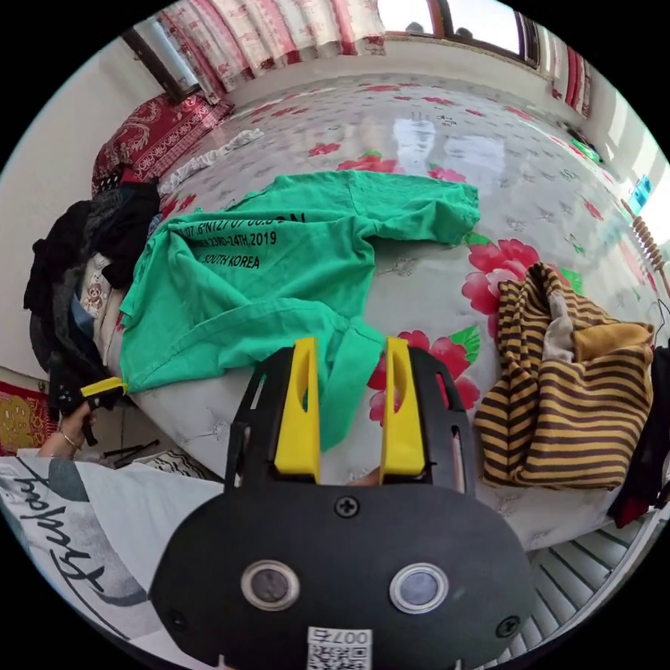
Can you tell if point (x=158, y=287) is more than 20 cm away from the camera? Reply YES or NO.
YES
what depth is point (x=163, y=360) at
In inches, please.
Maybe 12.0 in.
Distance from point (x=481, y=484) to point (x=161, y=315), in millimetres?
That's roughly 581 mm.
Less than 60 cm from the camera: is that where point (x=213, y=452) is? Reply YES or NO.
YES
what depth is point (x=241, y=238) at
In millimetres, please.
I'd estimate 315 mm.
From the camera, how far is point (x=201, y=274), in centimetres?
30.1 cm.
